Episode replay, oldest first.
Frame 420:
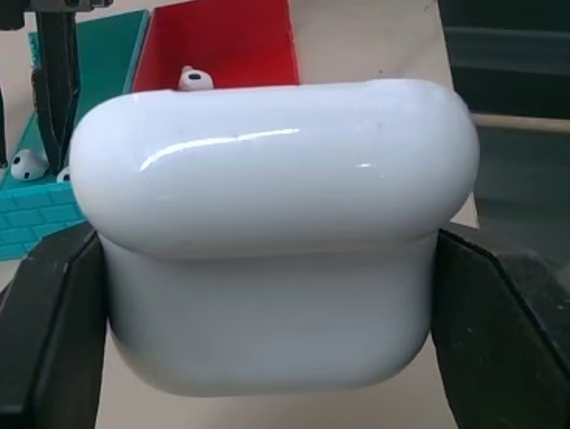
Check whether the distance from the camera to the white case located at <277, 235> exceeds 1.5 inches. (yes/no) yes
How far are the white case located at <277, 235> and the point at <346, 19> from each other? around 11.2 inches
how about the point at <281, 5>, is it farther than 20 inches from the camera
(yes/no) no
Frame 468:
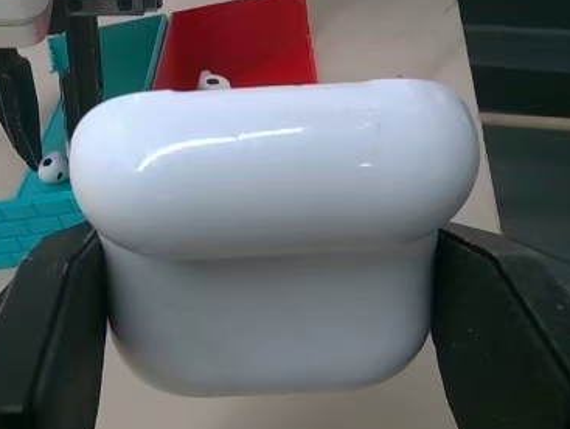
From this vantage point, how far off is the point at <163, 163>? around 2.7 inches
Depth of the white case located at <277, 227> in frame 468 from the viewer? around 3.0 inches
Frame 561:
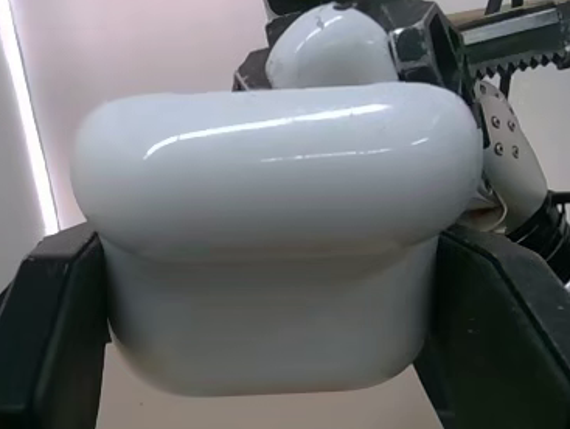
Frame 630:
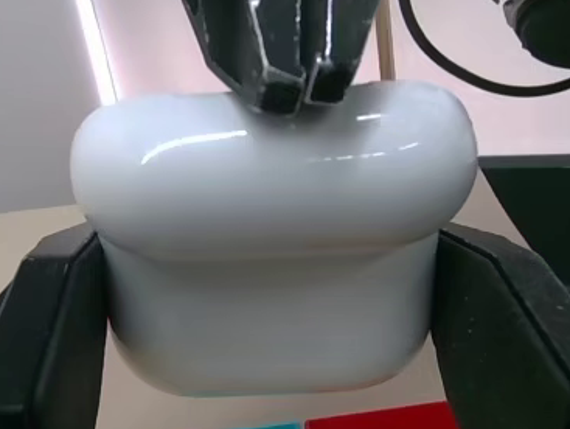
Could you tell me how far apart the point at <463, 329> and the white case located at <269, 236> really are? around 1.2 inches
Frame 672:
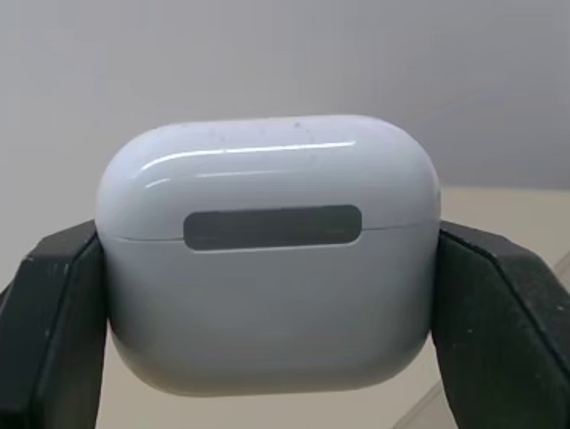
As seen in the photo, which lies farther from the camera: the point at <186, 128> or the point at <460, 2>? the point at <460, 2>
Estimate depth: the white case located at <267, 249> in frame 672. around 3.4 inches
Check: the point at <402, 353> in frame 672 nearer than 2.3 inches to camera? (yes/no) no
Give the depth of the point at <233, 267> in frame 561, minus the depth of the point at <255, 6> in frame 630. 0.9 inches
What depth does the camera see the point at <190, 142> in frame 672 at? around 3.4 inches
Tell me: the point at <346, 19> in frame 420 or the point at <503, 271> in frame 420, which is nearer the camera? the point at <503, 271> in frame 420
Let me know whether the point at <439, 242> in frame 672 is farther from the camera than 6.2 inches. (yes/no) no
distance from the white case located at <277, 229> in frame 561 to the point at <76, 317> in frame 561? around 1.1 inches
